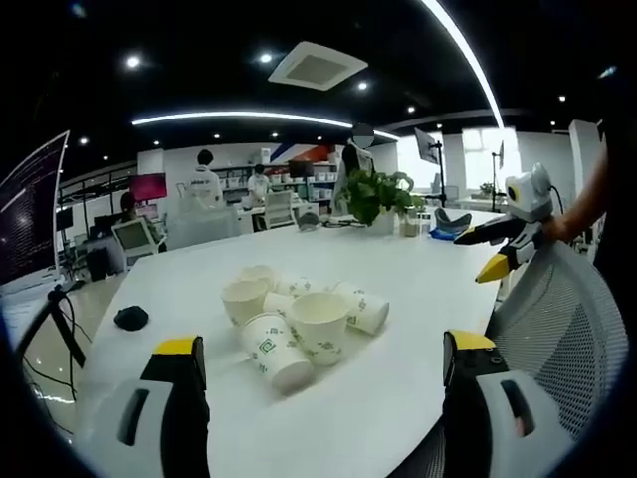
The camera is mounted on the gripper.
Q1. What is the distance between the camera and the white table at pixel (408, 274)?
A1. The depth is 49.7 cm.

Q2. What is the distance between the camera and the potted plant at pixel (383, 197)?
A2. The depth is 85.1 cm.

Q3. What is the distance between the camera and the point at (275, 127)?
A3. The depth is 514.3 cm.

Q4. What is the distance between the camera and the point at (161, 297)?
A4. The depth is 42.7 cm.

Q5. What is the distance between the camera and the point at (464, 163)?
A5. The depth is 448.9 cm.

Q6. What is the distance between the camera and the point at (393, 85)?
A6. The depth is 309.0 cm.

